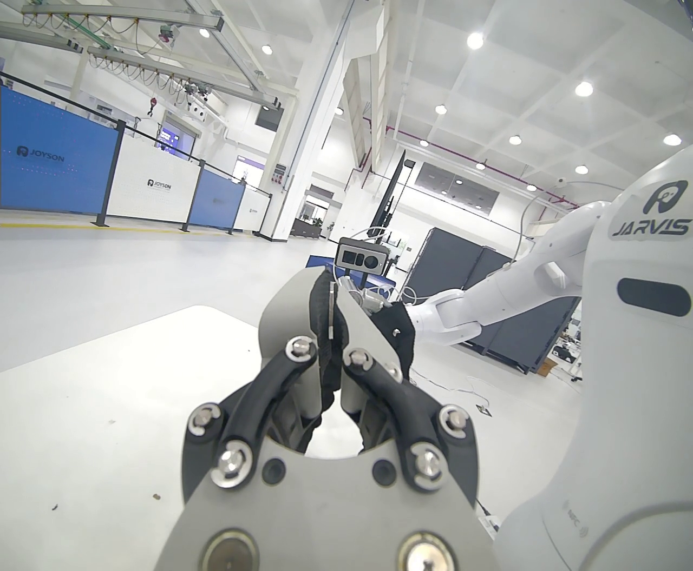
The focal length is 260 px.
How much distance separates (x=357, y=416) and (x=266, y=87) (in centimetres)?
633.9

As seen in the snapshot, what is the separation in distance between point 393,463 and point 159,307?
84.51 inches

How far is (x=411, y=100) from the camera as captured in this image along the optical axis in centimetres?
583.0

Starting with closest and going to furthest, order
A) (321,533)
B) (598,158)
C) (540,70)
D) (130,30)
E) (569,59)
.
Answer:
(321,533)
(569,59)
(540,70)
(130,30)
(598,158)

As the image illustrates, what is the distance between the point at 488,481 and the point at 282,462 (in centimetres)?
201.3

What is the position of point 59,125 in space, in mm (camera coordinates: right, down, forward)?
(-2391, -1452, 2028)

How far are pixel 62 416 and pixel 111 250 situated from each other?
271.8 cm

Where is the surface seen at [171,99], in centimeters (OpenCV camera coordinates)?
(-329.9, -393.7, 507.0)

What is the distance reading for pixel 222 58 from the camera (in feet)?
15.522

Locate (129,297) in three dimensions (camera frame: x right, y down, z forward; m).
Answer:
(-1.431, 0.050, 1.781)

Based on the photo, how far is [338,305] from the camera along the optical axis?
11.5 cm

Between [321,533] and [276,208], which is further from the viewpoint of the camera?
[276,208]

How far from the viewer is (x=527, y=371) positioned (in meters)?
3.898

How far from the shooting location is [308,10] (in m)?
4.012

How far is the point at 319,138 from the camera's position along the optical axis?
5.251m

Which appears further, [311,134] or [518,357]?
[311,134]

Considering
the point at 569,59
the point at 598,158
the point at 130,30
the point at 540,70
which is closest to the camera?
the point at 569,59

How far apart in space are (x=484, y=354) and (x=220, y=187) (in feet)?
17.181

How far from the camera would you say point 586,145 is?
4.595 metres

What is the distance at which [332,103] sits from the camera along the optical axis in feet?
16.275

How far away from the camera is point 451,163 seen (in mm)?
6664

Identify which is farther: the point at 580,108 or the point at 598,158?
the point at 598,158

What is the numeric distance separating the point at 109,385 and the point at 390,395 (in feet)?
1.695
